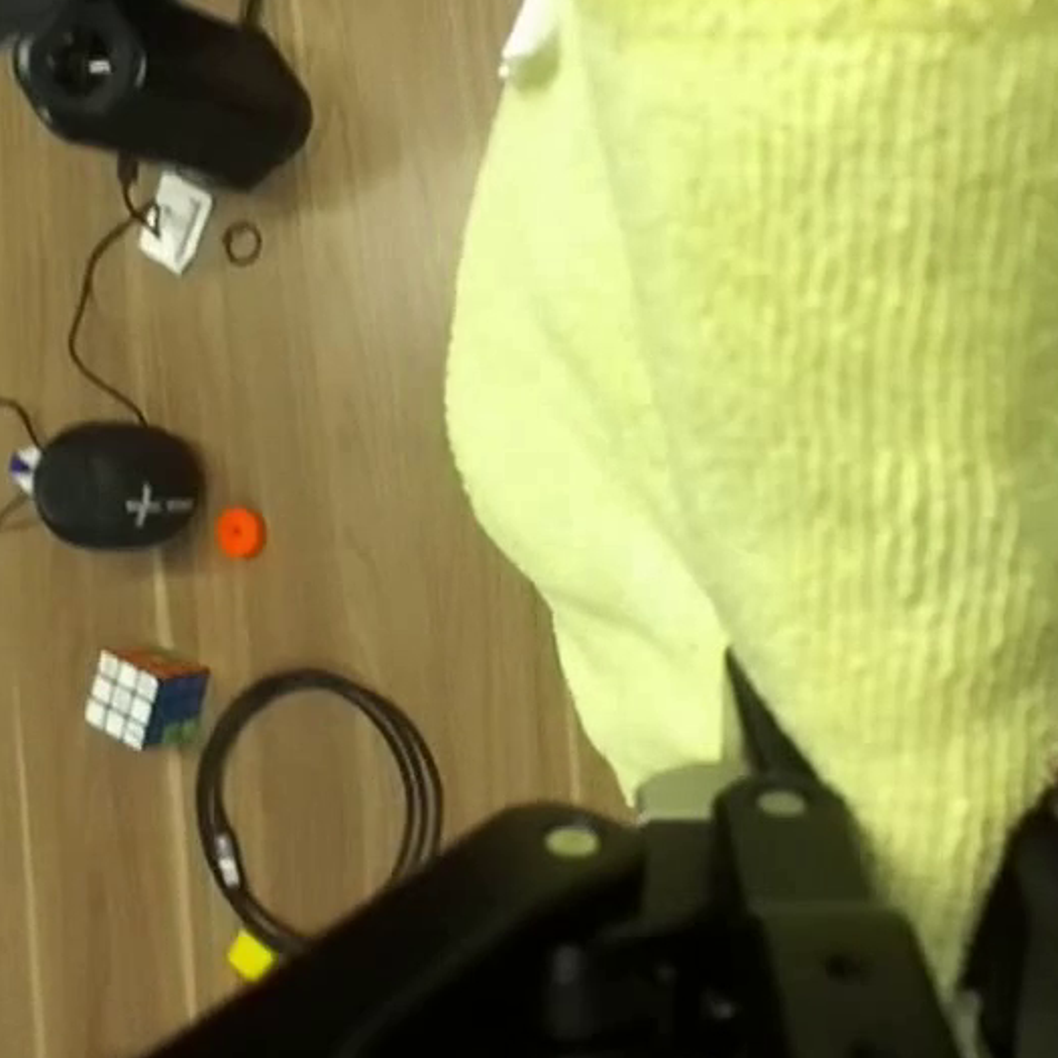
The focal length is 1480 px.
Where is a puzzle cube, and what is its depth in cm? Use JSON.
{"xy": [146, 699], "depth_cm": 108.3}
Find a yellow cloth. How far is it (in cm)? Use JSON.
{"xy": [913, 313], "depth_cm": 11.9}
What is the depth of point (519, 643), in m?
1.008
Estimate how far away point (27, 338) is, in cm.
119.9
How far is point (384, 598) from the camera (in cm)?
105.6
